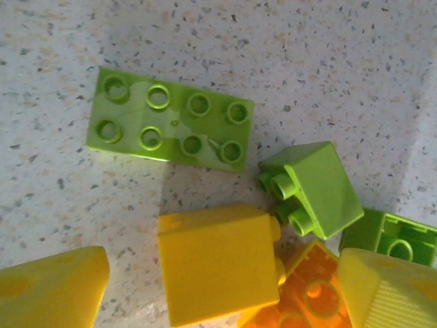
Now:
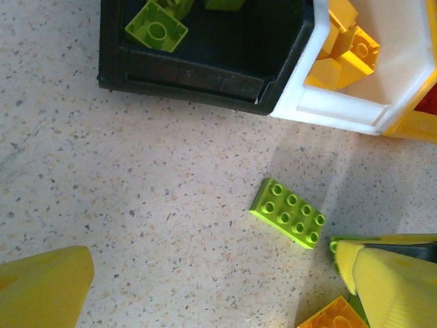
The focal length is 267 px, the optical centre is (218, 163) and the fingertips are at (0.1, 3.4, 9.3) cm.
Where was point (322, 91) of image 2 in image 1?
out of view
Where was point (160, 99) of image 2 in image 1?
out of view
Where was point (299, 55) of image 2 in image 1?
out of view
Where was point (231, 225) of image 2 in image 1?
[63, 187]
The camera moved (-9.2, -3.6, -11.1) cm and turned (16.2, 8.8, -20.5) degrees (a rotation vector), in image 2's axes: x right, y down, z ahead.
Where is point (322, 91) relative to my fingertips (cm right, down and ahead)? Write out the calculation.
In image 1: out of view, so can't triangulate
Depth by eye ~ 20.0 cm
Right of the camera = (x - centre x) * depth / focal length = (322 - 218) * 20.0 / 267 = 7.8 cm
Down from the camera = (y - centre y) * depth / focal length = (91 - 163) * 20.0 / 267 = -5.4 cm
From the fingertips = (right, down, depth) - fingertips = (7.8, -5.4, 20.0) - (0.1, 3.4, 9.3) = (7.7, -8.8, 10.7) cm
Between the fingers? no
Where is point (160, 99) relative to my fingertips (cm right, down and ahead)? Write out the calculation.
In image 1: out of view, so can't triangulate
Depth by eye ~ 19.8 cm
Right of the camera = (x - centre x) * depth / focal length = (160 - 218) * 19.8 / 267 = -4.3 cm
Down from the camera = (y - centre y) * depth / focal length = (99 - 163) * 19.8 / 267 = -4.7 cm
From the fingertips = (right, down, depth) - fingertips = (-4.3, -4.7, 19.8) - (0.1, 3.4, 9.3) = (-4.4, -8.1, 10.5) cm
Between the fingers? no
